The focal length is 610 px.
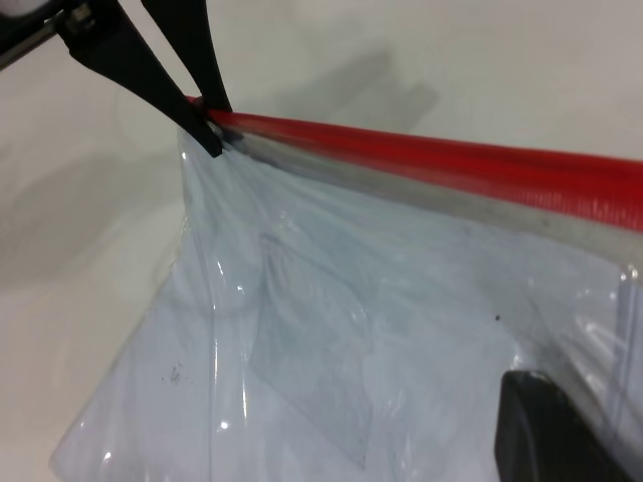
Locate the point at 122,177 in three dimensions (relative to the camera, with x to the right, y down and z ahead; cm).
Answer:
(-14.1, -5.0, 44.5)

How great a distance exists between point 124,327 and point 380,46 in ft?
0.745

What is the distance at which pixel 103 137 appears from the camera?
1.592 ft

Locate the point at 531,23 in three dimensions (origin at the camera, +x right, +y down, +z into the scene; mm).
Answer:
(111, -114, 316)

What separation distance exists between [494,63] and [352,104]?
0.081m

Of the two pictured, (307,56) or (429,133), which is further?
(307,56)

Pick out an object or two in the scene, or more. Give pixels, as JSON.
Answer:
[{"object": "bag", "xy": [353, 351]}]

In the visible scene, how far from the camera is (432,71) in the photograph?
13.19 inches

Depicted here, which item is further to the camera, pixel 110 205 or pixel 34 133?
pixel 34 133

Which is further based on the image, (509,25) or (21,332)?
(21,332)

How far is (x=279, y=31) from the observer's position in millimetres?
429

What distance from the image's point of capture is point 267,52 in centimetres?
42.4

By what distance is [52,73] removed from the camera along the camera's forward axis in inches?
23.08

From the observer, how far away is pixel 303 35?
0.411 m

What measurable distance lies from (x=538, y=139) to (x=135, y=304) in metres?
0.244

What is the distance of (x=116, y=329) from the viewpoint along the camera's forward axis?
36.9cm

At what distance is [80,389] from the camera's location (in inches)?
14.07

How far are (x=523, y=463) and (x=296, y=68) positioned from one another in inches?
13.26
